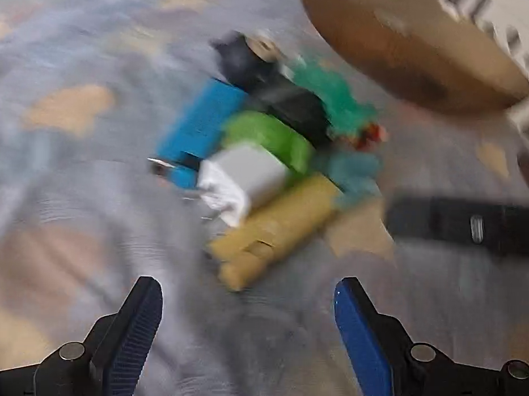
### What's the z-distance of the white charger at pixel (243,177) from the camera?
148 mm

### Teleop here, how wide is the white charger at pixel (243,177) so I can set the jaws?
39 mm

